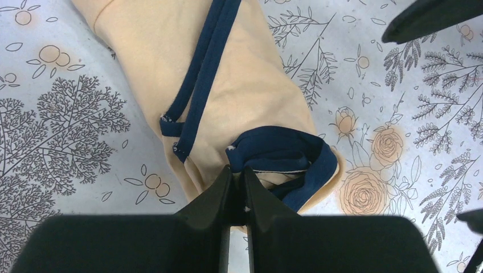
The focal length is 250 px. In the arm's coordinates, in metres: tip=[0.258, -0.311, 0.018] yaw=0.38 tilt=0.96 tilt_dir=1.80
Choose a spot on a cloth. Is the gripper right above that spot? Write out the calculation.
Cloth: at (256, 99)
Spot straight below the gripper: (239, 169)
Gap right in the picture ≈ 0.007 m
Gap up in the picture ≈ 0.040 m
Picture right, in the arm's axes = (cos(yaw), sin(yaw)) = (cos(0.38), sin(0.38)) = (0.929, 0.371)
Picture up, in the arm's axes = (-sin(yaw), cos(yaw)) = (-0.371, 0.929)
Move = gap right × picture right + gap up × picture up = 0.007 × (0.929, 0.371) + 0.040 × (-0.371, 0.929) = (-0.008, 0.040) m
Goal = tip + move = (0.258, -0.311) + (-0.008, 0.040) = (0.250, -0.271) m
Length of the move = √((-0.008)² + 0.040²) = 0.041 m
Lined up (within 0.02 m)? 0.041 ≥ 0.02, so no
